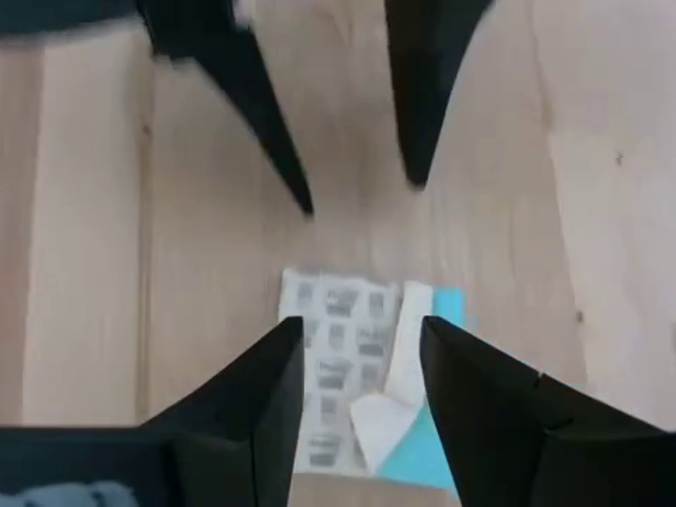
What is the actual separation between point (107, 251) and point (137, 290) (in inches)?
0.81

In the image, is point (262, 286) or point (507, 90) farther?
point (507, 90)

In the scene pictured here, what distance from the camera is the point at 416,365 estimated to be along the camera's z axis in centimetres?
18.2

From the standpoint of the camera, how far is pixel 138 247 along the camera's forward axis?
18.5cm

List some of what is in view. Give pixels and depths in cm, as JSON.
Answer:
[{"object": "sticker pack", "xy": [358, 369], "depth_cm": 18.5}]

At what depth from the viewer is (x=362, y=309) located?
18.9 cm

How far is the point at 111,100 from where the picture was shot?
19.5cm

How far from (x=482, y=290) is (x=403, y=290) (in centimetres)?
3.9

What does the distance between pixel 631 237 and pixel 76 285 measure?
0.253 m

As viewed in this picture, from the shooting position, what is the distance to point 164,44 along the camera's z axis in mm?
122

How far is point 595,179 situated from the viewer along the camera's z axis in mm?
229

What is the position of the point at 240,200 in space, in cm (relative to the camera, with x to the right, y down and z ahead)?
(-4.3, -2.3, 19.6)

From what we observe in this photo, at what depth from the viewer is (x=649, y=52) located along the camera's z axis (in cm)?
25.1

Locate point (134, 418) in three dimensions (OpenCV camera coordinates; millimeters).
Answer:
(-79, 64, 172)

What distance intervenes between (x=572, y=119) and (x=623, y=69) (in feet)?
0.148

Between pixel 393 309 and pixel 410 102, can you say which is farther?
pixel 393 309

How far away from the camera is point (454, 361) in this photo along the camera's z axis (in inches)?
3.35

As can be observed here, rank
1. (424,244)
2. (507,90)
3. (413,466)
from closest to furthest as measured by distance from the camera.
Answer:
(413,466), (424,244), (507,90)
